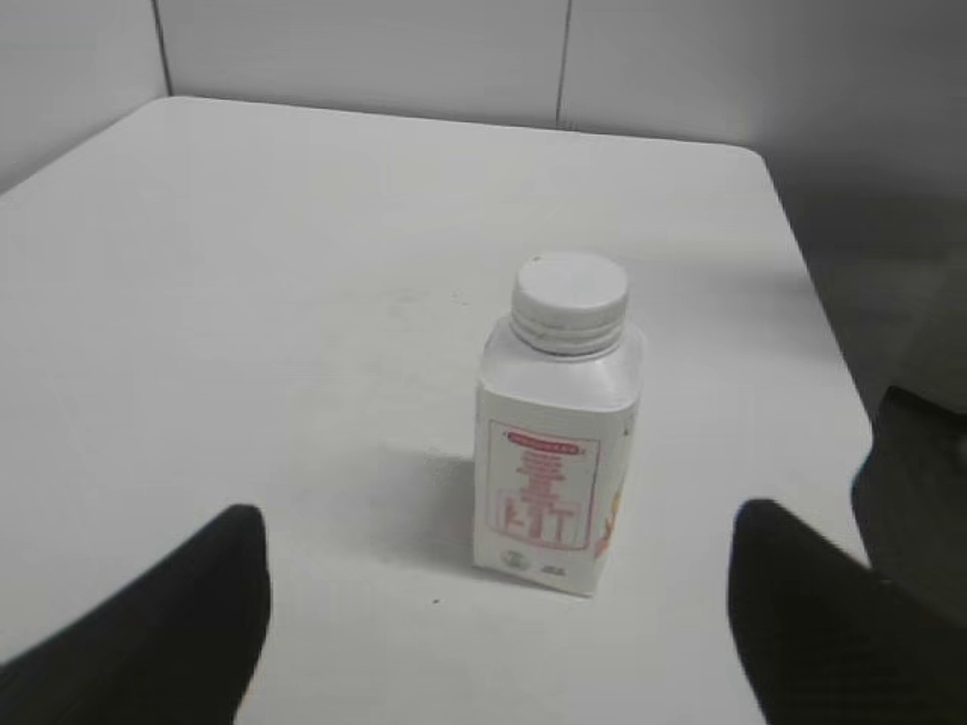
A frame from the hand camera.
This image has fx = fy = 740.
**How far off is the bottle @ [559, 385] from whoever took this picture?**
Approximately 24.9 centimeters.

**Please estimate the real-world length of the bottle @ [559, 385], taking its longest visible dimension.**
I'd put the bottle @ [559, 385] at 13.4 centimeters.

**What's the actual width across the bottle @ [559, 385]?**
Around 5.4 centimeters across.

